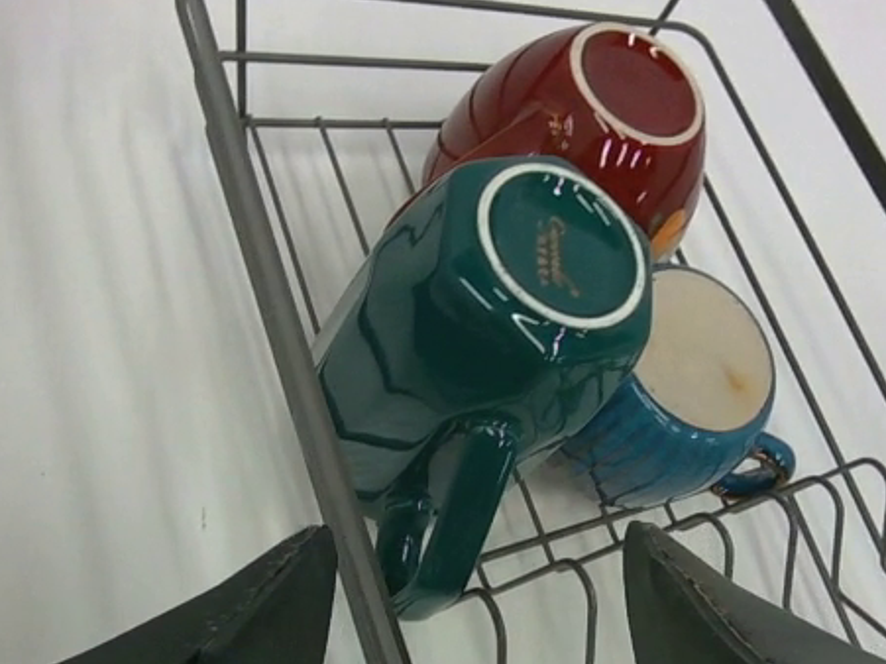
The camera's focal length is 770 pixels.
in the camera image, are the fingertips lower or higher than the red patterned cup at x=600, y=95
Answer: lower
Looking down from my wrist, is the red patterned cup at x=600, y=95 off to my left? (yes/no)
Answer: no
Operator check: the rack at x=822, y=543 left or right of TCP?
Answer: right
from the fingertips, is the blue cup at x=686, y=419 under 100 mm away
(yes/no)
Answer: no
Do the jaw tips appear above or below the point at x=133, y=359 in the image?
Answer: below
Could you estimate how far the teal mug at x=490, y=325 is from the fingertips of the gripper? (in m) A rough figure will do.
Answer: 0.05
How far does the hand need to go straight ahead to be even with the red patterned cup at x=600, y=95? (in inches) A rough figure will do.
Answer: 7
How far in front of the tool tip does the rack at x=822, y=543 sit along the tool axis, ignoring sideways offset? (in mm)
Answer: 124
